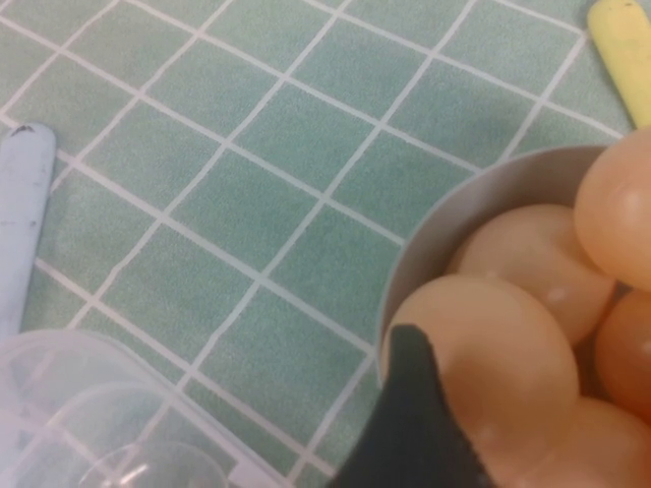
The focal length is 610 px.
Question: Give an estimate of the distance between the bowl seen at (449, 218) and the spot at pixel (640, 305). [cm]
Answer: About 5.5cm apart.

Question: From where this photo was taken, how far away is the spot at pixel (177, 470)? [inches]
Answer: 7.3in, roughly.

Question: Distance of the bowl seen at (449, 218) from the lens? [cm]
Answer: Approximately 18.0cm.

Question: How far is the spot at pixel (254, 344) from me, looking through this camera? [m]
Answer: 0.203m from the camera.

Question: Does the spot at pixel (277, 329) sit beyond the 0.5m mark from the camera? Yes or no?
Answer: no

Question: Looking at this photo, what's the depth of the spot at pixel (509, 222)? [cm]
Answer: That's 17.3cm.

